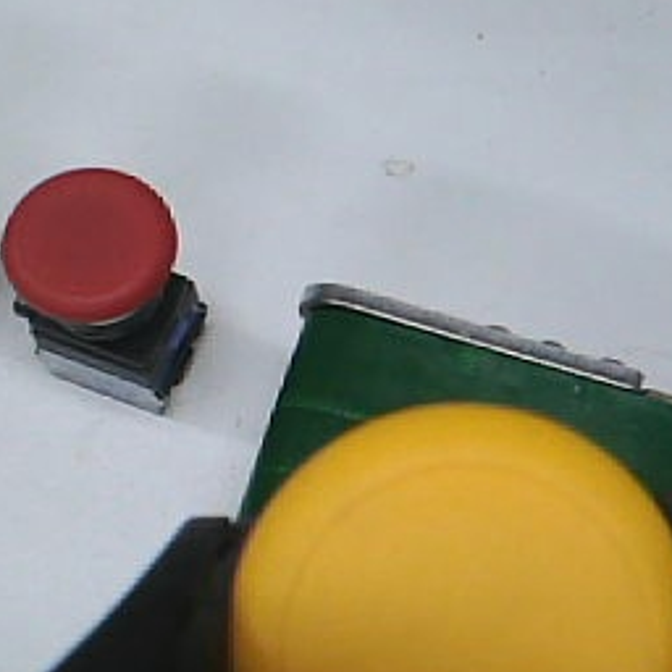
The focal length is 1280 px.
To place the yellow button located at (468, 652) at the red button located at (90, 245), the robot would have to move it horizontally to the left in the image.
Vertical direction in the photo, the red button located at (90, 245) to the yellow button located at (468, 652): down.
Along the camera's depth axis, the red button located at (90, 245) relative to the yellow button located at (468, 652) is farther.
